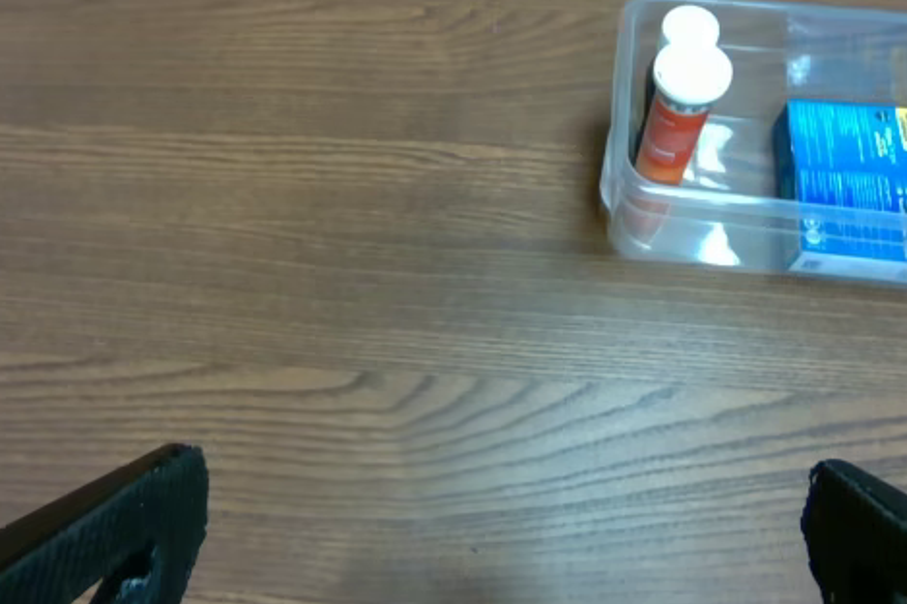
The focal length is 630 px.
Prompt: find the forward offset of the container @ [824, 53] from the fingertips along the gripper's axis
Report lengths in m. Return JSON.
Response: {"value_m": 0.320}

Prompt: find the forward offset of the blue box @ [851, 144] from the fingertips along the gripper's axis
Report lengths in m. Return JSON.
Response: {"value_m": 0.313}

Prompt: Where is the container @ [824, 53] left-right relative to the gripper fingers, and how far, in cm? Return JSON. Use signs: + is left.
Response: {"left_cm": -19.2}

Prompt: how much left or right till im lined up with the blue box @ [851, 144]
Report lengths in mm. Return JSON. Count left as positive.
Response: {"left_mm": -218}

